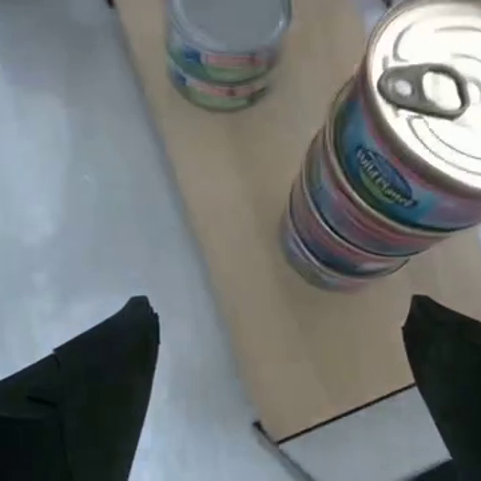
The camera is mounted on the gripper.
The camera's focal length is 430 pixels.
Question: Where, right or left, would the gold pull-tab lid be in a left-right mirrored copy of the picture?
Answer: Left

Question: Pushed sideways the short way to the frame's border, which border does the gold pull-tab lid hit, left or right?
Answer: Right

